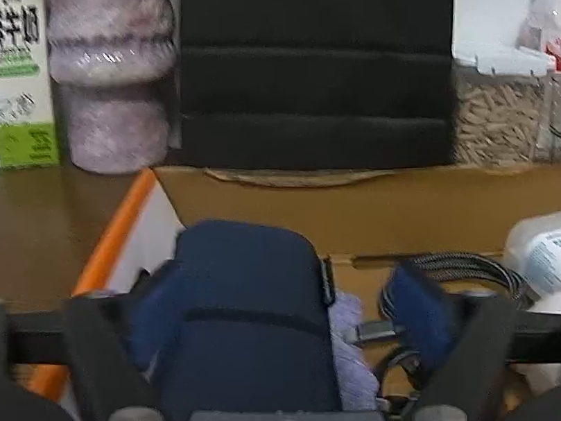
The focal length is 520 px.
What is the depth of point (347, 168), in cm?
49.3
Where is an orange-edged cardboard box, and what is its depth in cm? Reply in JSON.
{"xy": [378, 209], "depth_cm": 33.7}
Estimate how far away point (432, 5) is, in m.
0.447
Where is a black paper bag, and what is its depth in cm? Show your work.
Location: (319, 4)
Endpoints: (180, 4), (453, 7)
Size in pixels = √((453 - 180)² + (7 - 4)²) = 273 px
Real size ≈ 25.0 cm
Distance = focal length · real size / size in pixels = 520 · 25.0 / 273 = 47.6 cm
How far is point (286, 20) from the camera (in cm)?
46.2
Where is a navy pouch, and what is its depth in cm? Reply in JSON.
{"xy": [249, 302], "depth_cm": 20.1}
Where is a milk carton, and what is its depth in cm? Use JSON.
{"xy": [17, 66], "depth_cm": 48.7}
